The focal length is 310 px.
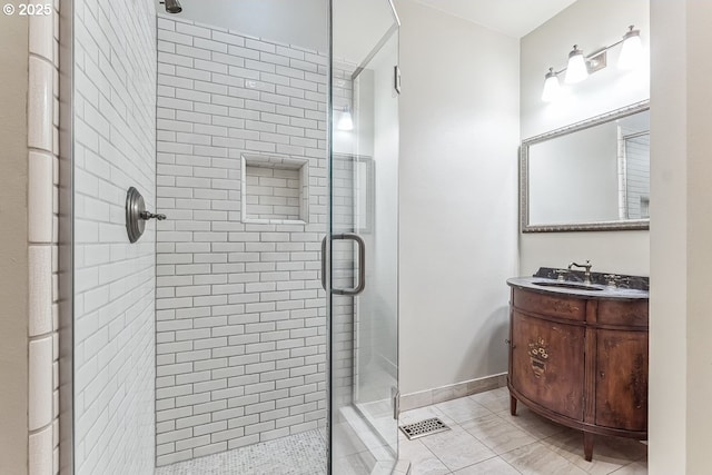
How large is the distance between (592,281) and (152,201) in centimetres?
268

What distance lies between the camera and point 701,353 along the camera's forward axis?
116 centimetres

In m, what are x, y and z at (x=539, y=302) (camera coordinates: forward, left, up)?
(1.81, -1.07, -0.38)

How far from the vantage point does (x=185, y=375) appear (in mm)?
1737

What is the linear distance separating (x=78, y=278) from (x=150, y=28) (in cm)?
145

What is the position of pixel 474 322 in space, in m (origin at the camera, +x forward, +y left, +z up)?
(2.40, -0.92, -0.65)

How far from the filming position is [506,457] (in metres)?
1.67

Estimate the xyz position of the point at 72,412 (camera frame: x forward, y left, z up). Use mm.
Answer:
(572, 522, -322)

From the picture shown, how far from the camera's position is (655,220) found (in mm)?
1317

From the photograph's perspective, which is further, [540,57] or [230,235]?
[540,57]

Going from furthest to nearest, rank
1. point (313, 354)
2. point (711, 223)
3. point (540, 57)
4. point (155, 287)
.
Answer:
point (540, 57) > point (313, 354) > point (155, 287) > point (711, 223)

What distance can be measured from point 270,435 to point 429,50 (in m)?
2.79

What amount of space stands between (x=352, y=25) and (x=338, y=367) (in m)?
1.74

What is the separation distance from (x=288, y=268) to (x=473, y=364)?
1599 millimetres

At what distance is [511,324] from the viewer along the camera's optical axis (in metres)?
2.06

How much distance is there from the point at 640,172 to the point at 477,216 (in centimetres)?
98

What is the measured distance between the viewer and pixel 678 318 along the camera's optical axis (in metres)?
1.23

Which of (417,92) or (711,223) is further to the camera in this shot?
(417,92)

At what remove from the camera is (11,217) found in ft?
1.58

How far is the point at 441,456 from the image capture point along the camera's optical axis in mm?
1688

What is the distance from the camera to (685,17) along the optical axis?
1.20m

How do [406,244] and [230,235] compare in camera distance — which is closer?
[230,235]

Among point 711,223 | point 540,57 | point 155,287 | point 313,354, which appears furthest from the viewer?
point 540,57
